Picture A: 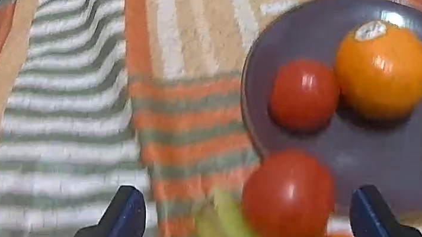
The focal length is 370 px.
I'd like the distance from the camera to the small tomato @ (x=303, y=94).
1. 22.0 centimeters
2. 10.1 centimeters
1
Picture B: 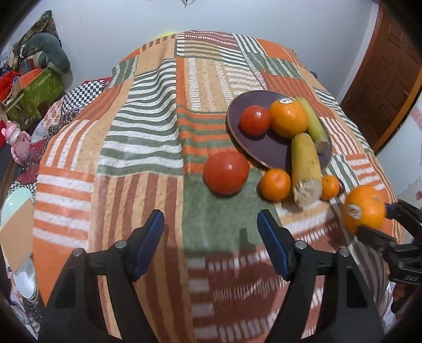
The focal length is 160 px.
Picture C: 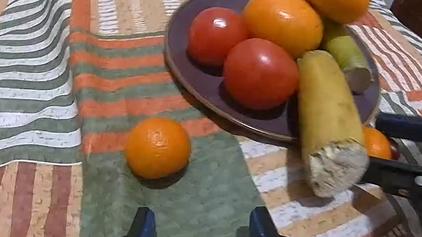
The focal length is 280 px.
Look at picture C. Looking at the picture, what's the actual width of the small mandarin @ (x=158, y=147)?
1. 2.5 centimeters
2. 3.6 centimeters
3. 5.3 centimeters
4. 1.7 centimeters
2
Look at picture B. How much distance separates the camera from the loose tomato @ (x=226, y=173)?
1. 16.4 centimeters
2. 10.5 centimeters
1
